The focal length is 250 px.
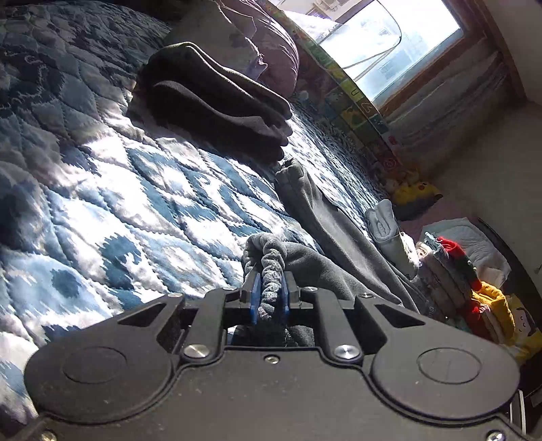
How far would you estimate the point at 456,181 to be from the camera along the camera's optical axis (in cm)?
168.9

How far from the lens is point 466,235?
3.472 ft

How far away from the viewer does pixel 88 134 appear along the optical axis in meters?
0.147

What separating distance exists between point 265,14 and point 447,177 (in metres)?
1.886

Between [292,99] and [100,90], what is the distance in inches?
59.87

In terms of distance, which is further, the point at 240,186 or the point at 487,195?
the point at 487,195

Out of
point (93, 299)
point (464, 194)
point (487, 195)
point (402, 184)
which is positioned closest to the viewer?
point (93, 299)

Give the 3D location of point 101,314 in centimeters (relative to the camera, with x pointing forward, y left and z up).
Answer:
(9.5, 8.2, -4.6)

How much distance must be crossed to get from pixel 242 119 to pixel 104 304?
0.284 m

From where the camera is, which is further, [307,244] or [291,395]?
[307,244]

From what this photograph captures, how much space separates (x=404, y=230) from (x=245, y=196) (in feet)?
5.256

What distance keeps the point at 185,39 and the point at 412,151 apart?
6.433ft

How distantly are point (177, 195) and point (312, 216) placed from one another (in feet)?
0.642

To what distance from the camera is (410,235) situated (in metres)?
1.500

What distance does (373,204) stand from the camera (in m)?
1.169

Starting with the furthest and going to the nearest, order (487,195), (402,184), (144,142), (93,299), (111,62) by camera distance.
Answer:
1. (402,184)
2. (487,195)
3. (111,62)
4. (144,142)
5. (93,299)

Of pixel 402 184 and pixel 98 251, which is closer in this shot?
pixel 98 251

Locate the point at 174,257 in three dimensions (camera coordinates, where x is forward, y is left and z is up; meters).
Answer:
(0.152, 0.063, -0.025)

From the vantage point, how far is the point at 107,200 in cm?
13.5

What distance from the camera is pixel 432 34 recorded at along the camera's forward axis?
52.65 inches

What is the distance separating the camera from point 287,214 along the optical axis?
31.7cm

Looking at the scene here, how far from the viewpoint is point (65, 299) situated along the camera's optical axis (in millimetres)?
84

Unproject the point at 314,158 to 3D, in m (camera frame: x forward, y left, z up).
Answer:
(0.723, -0.125, 0.177)
